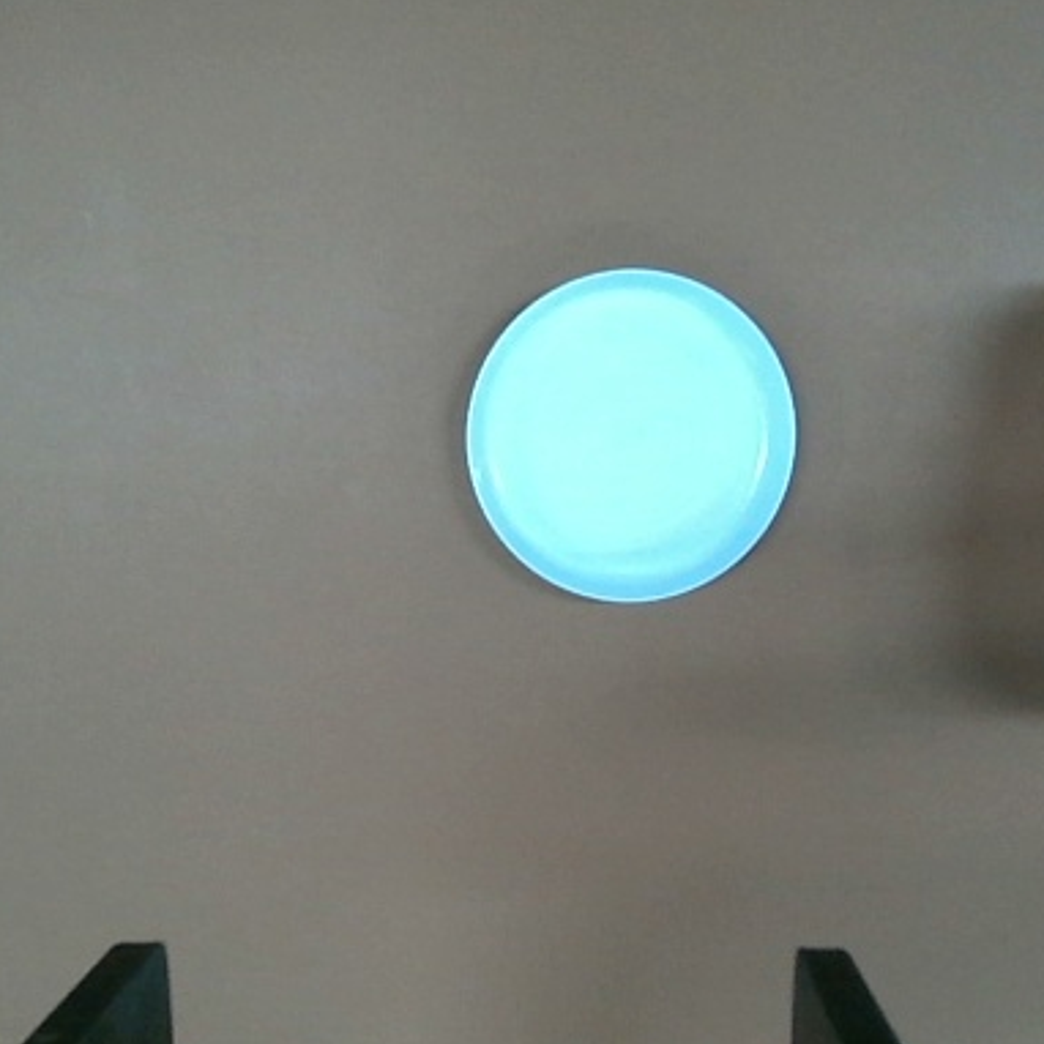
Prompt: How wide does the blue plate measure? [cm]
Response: 18.4cm

